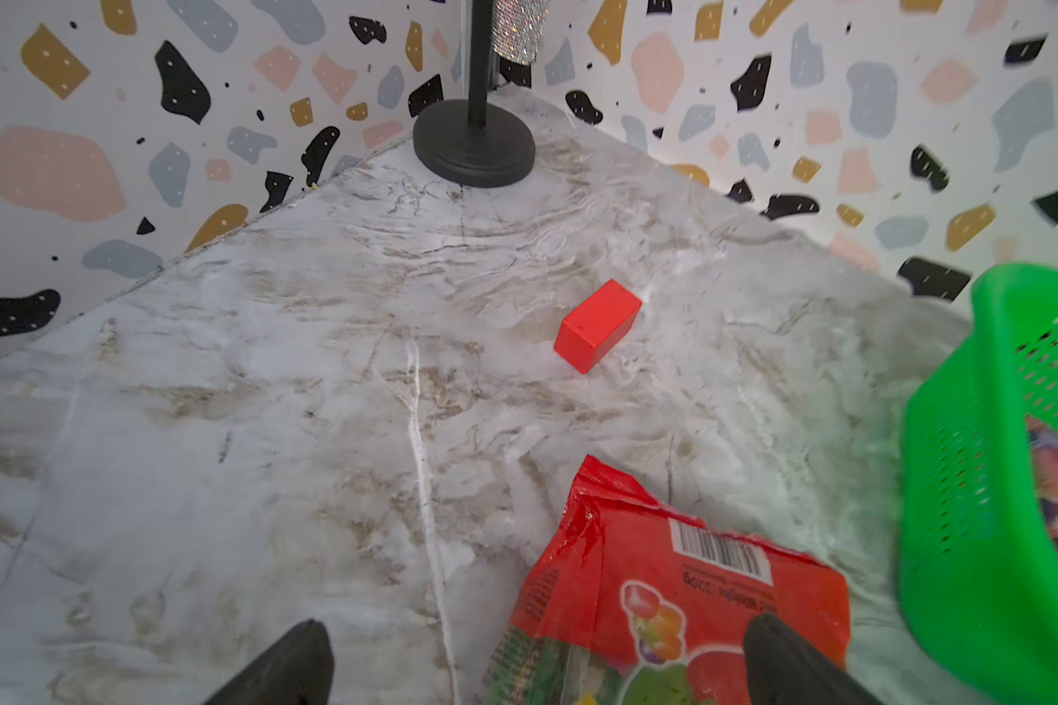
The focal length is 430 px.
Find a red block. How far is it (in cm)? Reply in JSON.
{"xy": [596, 324], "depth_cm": 27.3}
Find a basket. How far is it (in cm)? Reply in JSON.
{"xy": [969, 491], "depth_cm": 20.8}
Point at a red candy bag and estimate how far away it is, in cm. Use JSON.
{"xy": [617, 674], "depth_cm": 15.2}
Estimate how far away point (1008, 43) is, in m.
0.306
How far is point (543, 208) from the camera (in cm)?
37.1
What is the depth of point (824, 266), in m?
0.407
